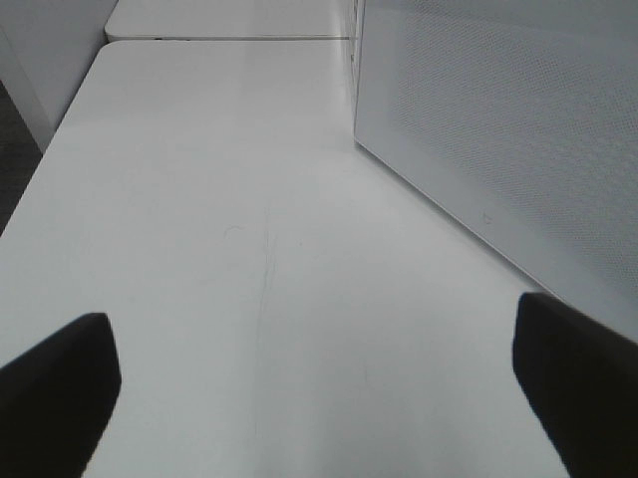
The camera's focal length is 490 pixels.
So how far away from us is the counter at (x=230, y=220) in this picture? Answer in mm. Leave out the unit.

480

So how far away from us is point (x=595, y=142) in this picture? Answer in mm. Leave out the unit.

319

So how far away from us is point (x=379, y=193) in this picture? Answer in mm. Leave out the unit.

503

So how far away from us is point (x=555, y=220) in this picture? Answer in mm. Leave out the unit.

374

So how far away from us is point (x=324, y=208) in this picture? Answer in mm. Leave out the unit.

490

So how far away from us is point (x=281, y=312) in this picture? Answer in mm. Leave out the unit.

413

how far away is point (x=178, y=169) from the camera in this shot
Answer in mm. Leave out the unit.

527

Let me know the depth of point (x=429, y=38). Answer in mm. Leave out the unit.

390

